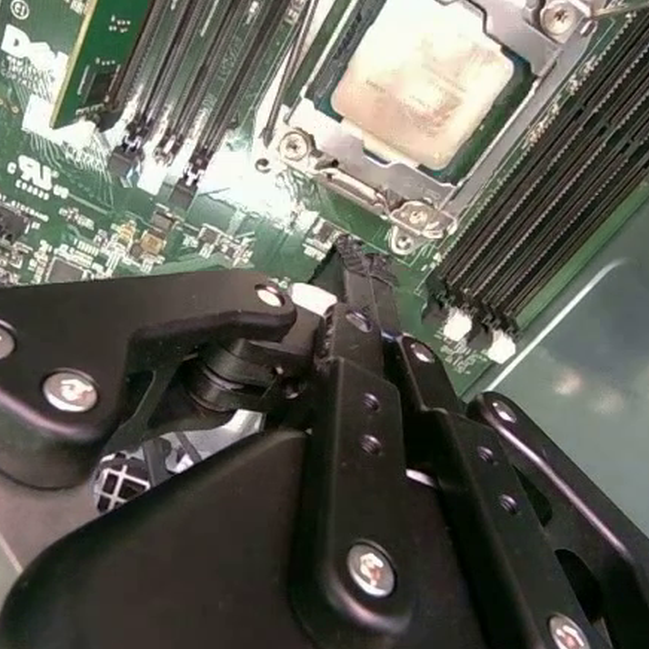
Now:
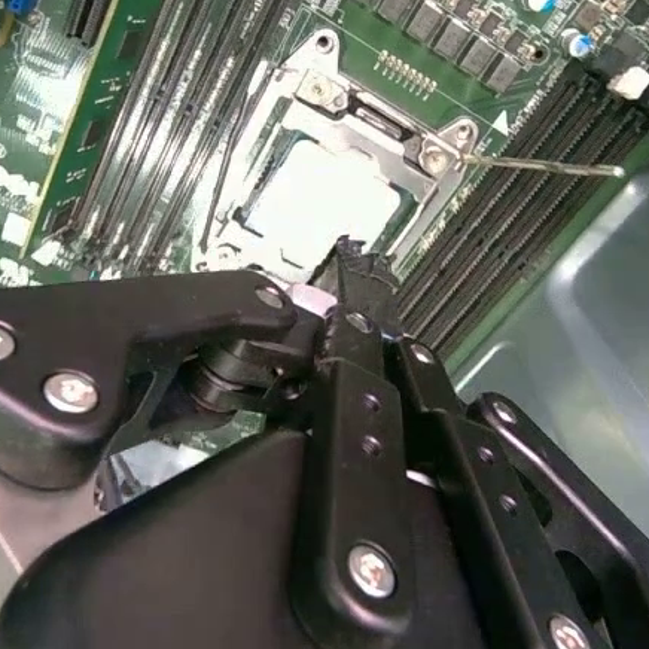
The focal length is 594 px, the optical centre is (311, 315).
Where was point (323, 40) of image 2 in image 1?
out of view
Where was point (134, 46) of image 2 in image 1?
out of view
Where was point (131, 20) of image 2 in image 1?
out of view
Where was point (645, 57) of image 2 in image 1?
out of view
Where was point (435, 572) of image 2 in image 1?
on the gripper
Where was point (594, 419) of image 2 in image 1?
out of view
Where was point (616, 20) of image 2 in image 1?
out of view
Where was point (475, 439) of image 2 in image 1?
on the gripper
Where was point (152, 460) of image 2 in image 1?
hidden
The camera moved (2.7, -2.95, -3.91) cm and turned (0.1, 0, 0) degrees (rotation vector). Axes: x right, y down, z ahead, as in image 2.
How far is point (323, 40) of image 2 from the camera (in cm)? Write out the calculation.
Match in image 1: out of view, so can't triangulate
Depth ≈ 18.7 cm
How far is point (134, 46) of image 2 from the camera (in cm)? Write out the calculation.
Match in image 1: out of view, so can't triangulate
Depth ≈ 17.7 cm
